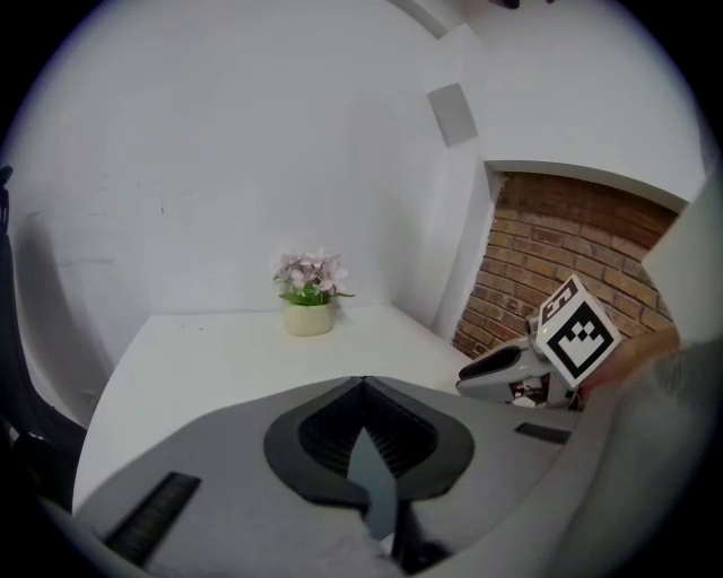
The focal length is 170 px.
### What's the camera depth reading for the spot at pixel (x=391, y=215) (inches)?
Approximately 22.1 in

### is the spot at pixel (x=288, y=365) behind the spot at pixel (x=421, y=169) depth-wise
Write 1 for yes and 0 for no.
0

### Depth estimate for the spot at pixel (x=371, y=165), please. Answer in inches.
Approximately 18.1 in

